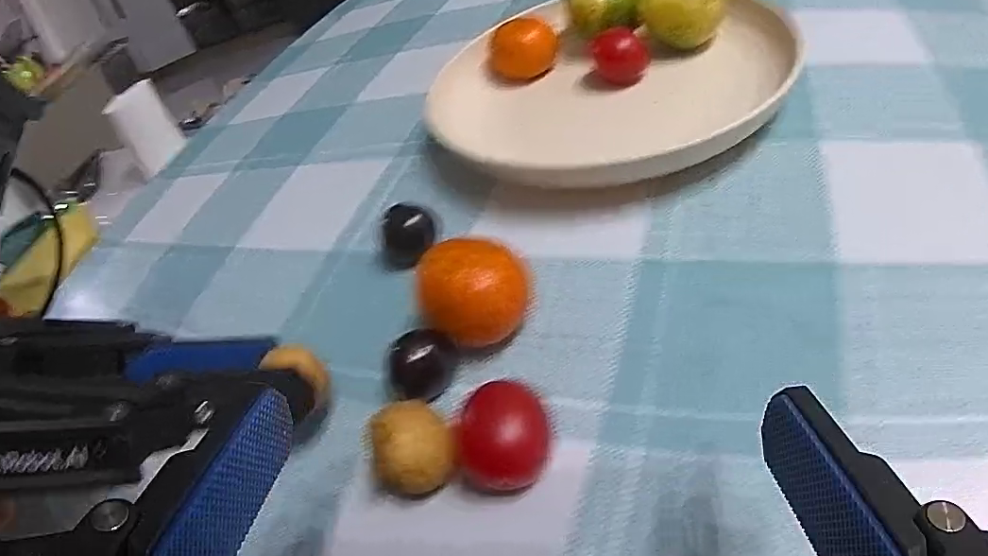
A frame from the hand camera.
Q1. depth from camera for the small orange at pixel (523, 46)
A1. 31.6 centimeters

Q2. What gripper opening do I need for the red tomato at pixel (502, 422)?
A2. 2.5 centimeters

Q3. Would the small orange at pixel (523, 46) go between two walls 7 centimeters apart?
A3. Yes

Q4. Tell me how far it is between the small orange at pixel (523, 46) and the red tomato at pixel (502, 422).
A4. 22.8 centimeters

